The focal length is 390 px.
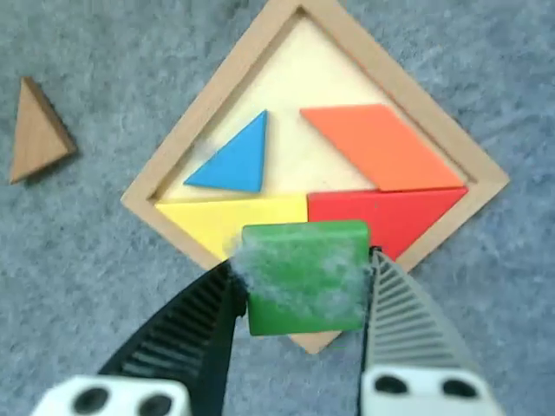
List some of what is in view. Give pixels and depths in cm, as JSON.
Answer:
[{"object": "green square", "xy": [303, 277], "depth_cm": 12.1}, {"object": "yellow triangle", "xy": [207, 220], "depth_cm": 17.5}]

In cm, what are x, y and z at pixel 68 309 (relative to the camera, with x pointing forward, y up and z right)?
(20.6, -5.3, -10.9)

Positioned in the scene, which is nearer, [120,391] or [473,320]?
[120,391]

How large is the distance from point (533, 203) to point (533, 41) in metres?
0.067

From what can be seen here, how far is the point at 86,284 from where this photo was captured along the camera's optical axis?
0.200 m

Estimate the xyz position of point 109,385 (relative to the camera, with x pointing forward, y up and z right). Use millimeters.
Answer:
(75, -34, -32)

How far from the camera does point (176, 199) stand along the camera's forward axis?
177 millimetres

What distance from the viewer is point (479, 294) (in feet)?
0.612

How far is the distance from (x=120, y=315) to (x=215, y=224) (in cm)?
7.9

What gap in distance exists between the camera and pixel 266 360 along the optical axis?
0.677 feet

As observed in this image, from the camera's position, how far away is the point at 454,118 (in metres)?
0.164

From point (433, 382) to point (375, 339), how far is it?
1.7cm

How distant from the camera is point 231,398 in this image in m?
0.215

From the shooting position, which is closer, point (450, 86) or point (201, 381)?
point (201, 381)

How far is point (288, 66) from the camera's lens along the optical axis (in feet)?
0.526

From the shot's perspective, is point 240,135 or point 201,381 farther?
point 240,135

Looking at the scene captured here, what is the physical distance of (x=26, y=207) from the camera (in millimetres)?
190
